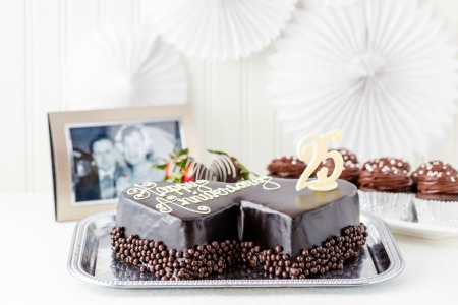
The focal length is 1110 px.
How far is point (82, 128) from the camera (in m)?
1.543
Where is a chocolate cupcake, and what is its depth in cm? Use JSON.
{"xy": [387, 188], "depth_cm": 147.4}
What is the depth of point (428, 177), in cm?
144.0
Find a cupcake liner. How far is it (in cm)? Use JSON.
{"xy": [389, 204], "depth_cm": 148.4}
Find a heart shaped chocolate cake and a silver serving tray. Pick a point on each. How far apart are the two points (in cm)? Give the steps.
Heart shaped chocolate cake: at (240, 225), depth ≈ 127.5 cm
Silver serving tray: at (123, 275), depth ≈ 123.8 cm
Offset across the image ≈ 14.1 cm
Depth offset = 127.5 - 123.8 = 3.7 cm
Total distance = √(offset across the image² + depth offset²) = √(14.1² + 3.7²) = 14.6 cm
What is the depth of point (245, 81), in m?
1.689
